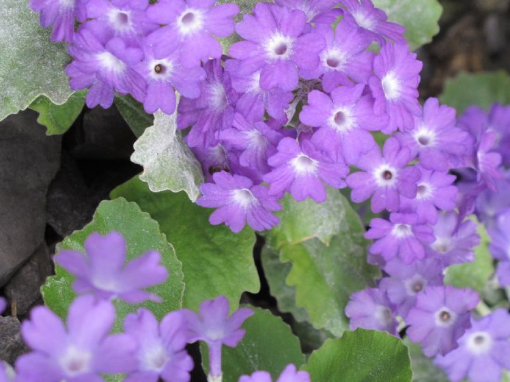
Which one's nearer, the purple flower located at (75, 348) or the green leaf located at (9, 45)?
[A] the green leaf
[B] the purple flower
B
